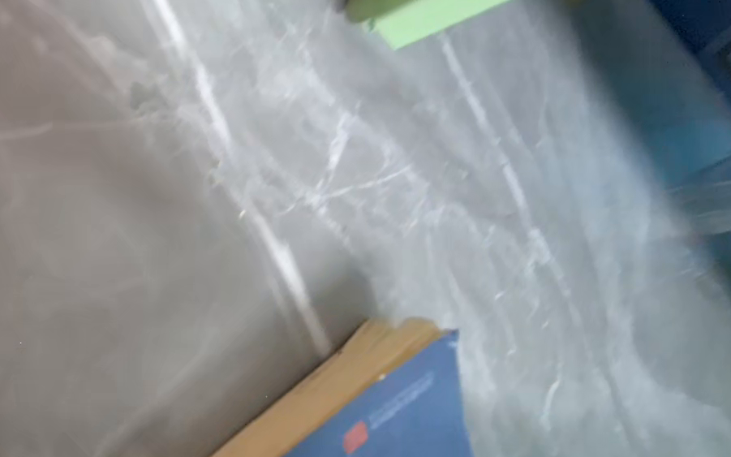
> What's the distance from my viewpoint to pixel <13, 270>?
The camera is 9.2 cm from pixel <13, 270>.
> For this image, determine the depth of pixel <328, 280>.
Depth: 15.8 cm.
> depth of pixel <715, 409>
The depth is 41.4 cm.
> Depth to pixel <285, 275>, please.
Maybe 14.6 cm.
